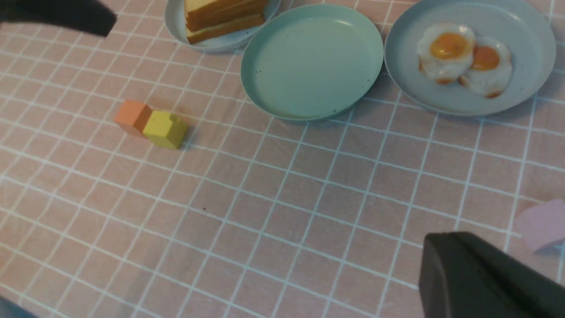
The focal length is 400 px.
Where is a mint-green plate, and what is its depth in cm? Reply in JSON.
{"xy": [312, 61], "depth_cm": 53.7}
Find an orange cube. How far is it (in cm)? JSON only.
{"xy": [134, 113], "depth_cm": 51.7}
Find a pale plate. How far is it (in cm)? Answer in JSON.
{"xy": [506, 20], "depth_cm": 49.3}
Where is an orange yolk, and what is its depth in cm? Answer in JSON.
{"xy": [448, 47], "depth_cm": 48.0}
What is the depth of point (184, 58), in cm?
59.5
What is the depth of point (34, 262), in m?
0.490
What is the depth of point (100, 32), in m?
0.321
